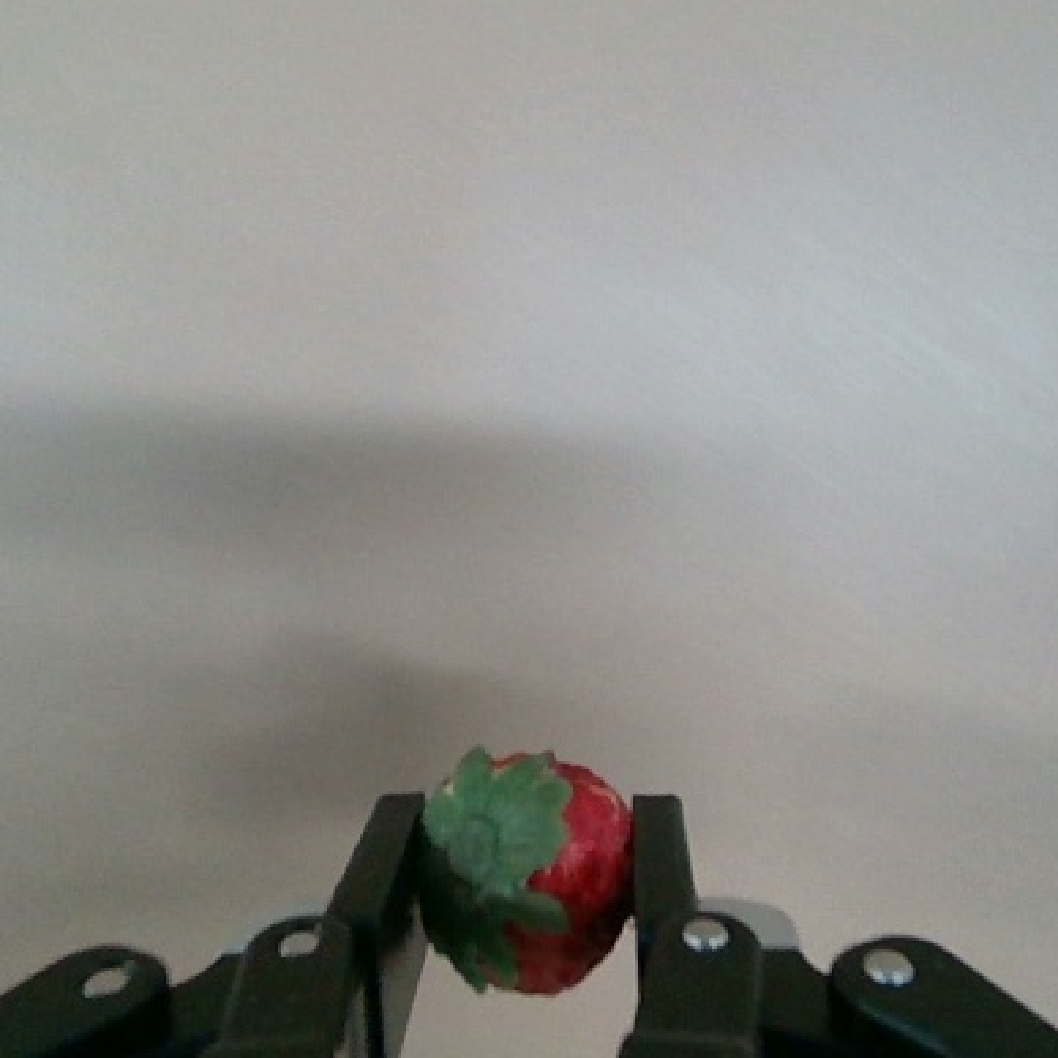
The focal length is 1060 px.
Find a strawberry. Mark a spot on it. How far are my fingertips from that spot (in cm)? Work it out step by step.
Where the fingertips would meet: at (529, 851), depth ≈ 16.4 cm
Strawberry: at (527, 860), depth ≈ 13.2 cm
Forward = object depth - fingertip depth = 13.2 - 16.4 = -3.2 cm
Right of the fingertips ≈ 0.2 cm
Down from the fingertips ≈ -1.1 cm
Straight-line distance = sqrt(forward^2 + right^2 + down^2) = sqrt((-3.2)^2 + 0.2^2 + (-1.1)^2) = 3.4 cm
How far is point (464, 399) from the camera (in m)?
0.254
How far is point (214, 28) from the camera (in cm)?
24.7
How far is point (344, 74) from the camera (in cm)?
24.8
